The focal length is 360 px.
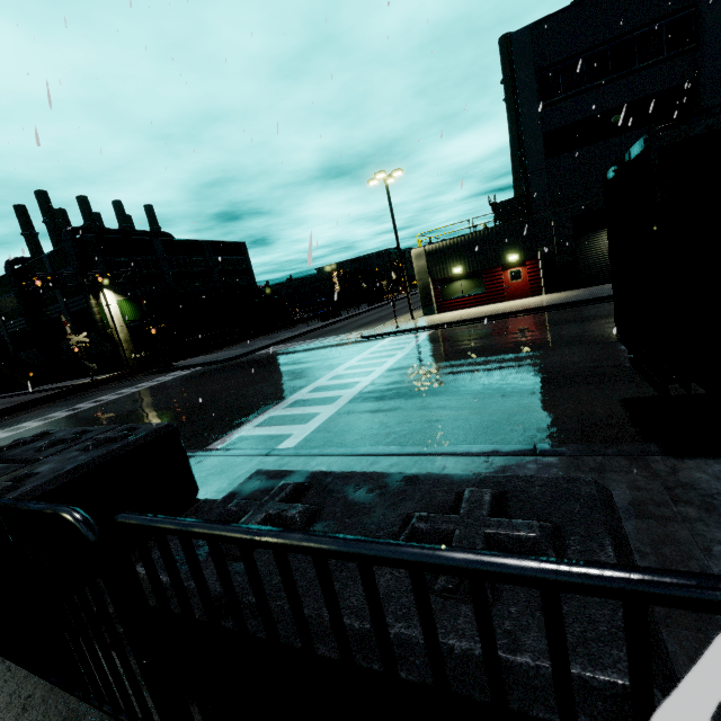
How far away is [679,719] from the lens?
248 mm

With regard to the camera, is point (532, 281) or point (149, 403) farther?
point (532, 281)

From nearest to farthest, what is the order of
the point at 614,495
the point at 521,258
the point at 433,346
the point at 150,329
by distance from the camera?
the point at 614,495
the point at 433,346
the point at 521,258
the point at 150,329

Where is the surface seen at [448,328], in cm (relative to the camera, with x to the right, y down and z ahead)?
(497, -180, 2027)

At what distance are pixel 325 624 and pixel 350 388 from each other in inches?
437

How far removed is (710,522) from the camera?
3.39 meters

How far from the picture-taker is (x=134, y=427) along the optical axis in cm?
420

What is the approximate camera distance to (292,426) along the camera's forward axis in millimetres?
9680

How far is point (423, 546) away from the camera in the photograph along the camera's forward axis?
0.55 meters

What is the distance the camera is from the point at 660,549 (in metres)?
3.23

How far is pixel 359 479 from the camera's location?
1937 millimetres

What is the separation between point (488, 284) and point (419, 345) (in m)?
10.4

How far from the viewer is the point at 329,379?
14.4 m

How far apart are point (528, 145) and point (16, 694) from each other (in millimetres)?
26997

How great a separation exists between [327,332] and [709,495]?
104 feet

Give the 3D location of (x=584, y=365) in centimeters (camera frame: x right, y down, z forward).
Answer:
(573, 13, 923)

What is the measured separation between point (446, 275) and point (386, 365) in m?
13.6

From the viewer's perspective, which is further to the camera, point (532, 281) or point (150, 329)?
point (150, 329)

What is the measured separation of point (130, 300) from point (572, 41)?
45445mm

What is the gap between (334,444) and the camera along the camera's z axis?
7867 mm

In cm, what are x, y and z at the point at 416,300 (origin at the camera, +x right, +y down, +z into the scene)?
(837, -904, 5409)

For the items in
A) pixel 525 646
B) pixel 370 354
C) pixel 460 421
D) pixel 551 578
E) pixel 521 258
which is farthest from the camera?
pixel 521 258

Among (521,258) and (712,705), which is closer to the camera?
(712,705)
